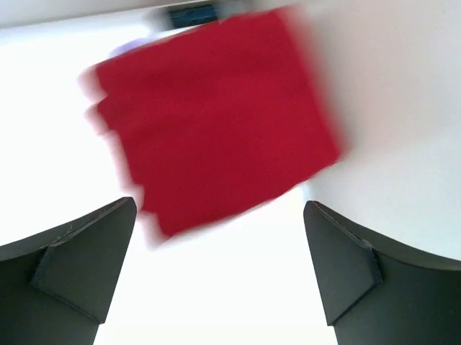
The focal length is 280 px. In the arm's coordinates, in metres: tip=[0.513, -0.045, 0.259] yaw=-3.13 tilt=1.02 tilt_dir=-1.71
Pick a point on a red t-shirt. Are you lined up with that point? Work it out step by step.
Red t-shirt: at (215, 115)
Going straight down, the gripper lands at: (188, 208)
Error right in the picture ≈ 0.029 m
Error up in the picture ≈ 0.111 m
Picture right, in the arm's axes = (cos(yaw), sin(yaw)) = (cos(-3.13), sin(-3.13)) = (-1.000, -0.012)
Picture up, in the arm's axes = (-sin(yaw), cos(yaw)) = (0.012, -1.000)
Move = error right × picture right + error up × picture up = 0.029 × (-1.000, -0.012) + 0.111 × (0.012, -1.000) = (-0.028, -0.111) m
New position = tip + move = (0.513, -0.045) + (-0.028, -0.111) = (0.485, -0.156) m
Distance to move = √((-0.028)² + (-0.111)²) = 0.114 m
Lined up (within 0.02 m)? 0.114 ≥ 0.02, so no
